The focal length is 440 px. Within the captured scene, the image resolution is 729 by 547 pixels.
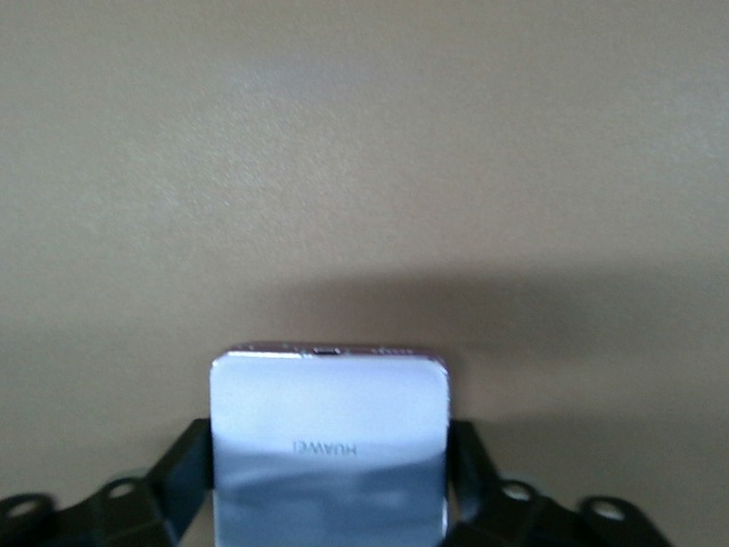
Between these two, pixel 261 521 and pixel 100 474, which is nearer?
pixel 261 521

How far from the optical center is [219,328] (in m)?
0.15

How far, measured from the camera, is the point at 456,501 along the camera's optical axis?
148 millimetres

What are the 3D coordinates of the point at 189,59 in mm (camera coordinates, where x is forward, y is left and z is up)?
(150, 61, 74)

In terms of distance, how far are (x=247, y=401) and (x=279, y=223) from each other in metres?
0.06

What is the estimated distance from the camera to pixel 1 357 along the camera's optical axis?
15.9 cm

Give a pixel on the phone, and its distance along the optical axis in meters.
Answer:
(330, 451), 0.134 meters

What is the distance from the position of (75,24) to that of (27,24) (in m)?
0.02

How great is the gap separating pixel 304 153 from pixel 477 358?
0.297 feet

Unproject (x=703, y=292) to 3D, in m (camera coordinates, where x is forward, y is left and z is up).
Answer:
(0.143, -0.110, -0.006)

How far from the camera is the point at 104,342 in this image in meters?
0.16

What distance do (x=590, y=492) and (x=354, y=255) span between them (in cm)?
11.3

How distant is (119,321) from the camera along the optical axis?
155mm

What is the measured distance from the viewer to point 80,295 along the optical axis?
156 mm

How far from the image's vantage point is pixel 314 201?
0.15m

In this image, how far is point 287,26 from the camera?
147mm
